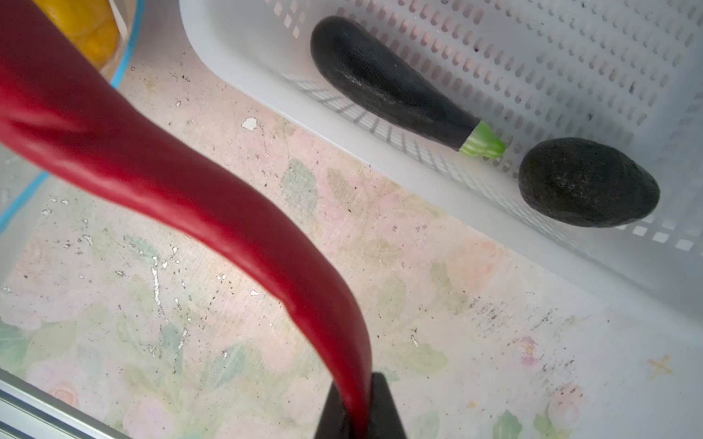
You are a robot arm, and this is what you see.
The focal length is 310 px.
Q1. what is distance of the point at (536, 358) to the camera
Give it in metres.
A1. 0.286 m.

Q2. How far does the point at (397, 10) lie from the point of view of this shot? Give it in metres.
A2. 0.239 m.

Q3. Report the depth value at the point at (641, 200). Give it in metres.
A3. 0.197 m.

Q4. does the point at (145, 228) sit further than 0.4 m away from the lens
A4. No.

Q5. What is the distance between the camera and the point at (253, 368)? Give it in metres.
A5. 0.292 m.

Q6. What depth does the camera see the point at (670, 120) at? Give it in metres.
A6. 0.249 m.

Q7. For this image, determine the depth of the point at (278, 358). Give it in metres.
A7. 0.290 m.

